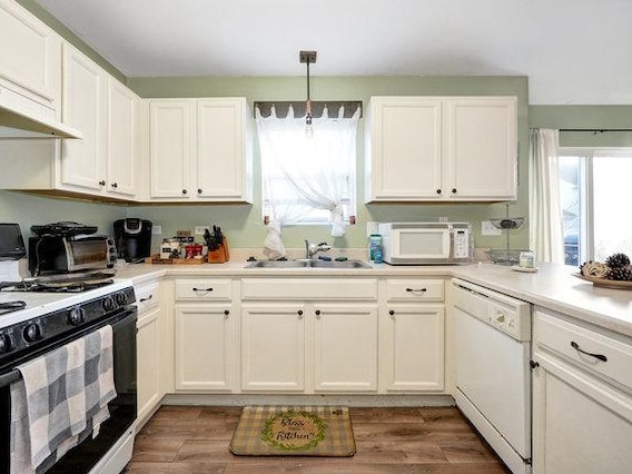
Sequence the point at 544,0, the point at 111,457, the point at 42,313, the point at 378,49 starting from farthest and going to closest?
the point at 378,49 > the point at 544,0 > the point at 111,457 > the point at 42,313

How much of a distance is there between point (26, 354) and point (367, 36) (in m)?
2.48

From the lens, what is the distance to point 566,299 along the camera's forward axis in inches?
48.6

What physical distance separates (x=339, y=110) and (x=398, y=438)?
2.39m

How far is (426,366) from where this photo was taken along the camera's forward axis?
2.17 metres

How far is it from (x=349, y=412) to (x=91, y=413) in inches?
58.3

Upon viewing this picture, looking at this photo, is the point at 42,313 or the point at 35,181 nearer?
the point at 42,313

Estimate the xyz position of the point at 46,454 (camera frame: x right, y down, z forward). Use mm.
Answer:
(-829, 668, 986)

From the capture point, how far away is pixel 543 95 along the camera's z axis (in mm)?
3264

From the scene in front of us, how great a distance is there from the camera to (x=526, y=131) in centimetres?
282

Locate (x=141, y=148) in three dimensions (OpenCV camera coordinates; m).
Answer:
(-1.31, -0.66, 2.43)

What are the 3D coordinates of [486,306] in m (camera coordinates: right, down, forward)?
(0.87, 0.36, 1.72)

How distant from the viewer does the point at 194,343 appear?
2.13 metres

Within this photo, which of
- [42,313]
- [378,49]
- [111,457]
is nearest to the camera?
[42,313]

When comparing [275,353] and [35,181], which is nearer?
[35,181]

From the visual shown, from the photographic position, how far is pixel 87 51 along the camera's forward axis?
232 cm

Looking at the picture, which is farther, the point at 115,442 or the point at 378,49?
the point at 378,49

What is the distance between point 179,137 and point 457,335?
7.80 ft

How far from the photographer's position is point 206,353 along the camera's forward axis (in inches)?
83.9

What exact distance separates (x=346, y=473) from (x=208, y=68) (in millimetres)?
2906

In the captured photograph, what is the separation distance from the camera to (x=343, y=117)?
9.15 ft

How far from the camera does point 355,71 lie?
272 cm

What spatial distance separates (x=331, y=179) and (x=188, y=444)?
81.5 inches
